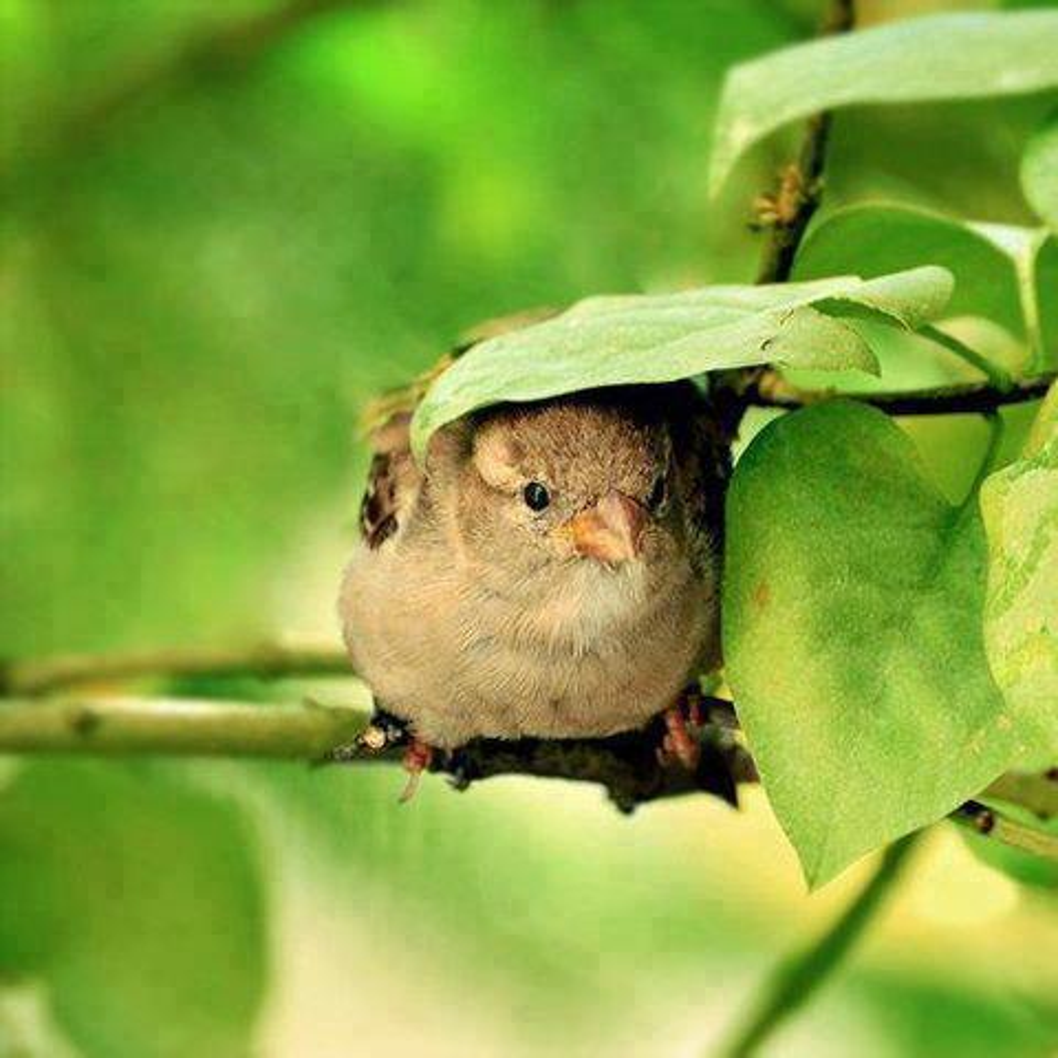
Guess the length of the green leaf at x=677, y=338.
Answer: Looks like 85 mm.
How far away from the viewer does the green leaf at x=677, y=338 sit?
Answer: Roughly 494 mm.
